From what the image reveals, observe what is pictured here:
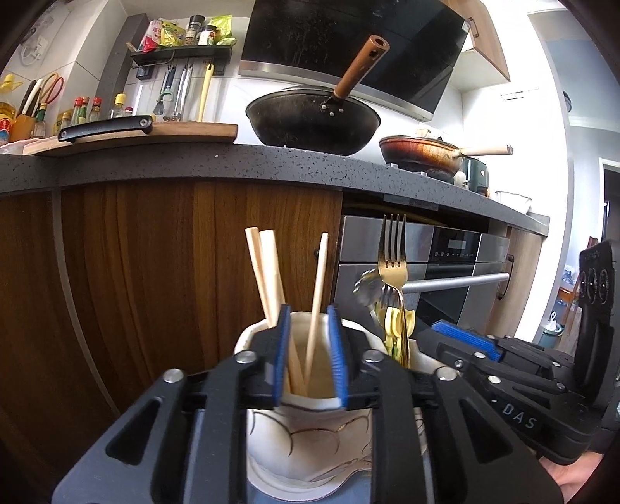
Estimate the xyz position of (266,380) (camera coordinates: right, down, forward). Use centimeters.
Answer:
(-1.4, 4.4, 7.4)

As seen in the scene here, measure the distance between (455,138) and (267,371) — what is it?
1446 mm

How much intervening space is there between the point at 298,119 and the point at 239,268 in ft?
1.131

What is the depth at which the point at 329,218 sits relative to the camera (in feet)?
1.153

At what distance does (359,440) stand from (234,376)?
88mm

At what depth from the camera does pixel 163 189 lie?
0.270m

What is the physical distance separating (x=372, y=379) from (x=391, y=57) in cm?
107.5

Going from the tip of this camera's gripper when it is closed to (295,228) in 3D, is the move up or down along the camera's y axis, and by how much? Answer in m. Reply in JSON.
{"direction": "up", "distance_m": 0.072}

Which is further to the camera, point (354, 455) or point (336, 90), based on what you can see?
point (336, 90)

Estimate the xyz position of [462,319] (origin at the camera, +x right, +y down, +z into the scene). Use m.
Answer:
(0.429, 0.180, 0.540)

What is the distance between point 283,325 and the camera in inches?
4.22

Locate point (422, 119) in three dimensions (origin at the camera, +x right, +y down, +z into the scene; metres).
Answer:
(0.563, -0.658, 0.928)

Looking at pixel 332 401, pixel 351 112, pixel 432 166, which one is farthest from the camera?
pixel 432 166

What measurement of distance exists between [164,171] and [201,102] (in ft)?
2.061

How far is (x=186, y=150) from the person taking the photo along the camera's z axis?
244 millimetres

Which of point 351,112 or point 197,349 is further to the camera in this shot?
point 351,112

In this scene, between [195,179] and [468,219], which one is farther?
[468,219]

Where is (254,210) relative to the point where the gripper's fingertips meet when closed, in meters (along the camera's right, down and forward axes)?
(-0.071, -0.095, 0.186)

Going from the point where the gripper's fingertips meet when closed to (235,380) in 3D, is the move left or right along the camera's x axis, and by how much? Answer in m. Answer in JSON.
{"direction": "left", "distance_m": 0.023}

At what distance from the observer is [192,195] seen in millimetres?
285

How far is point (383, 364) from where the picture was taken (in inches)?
3.04

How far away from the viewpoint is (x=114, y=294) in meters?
0.279

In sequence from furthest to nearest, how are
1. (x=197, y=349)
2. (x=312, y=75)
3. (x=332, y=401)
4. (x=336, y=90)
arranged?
(x=312, y=75) > (x=336, y=90) > (x=197, y=349) > (x=332, y=401)

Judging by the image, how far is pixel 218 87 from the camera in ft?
2.265

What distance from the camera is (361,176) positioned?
1.041ft

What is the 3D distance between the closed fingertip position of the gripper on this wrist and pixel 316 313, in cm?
2.4

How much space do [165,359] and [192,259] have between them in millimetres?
193
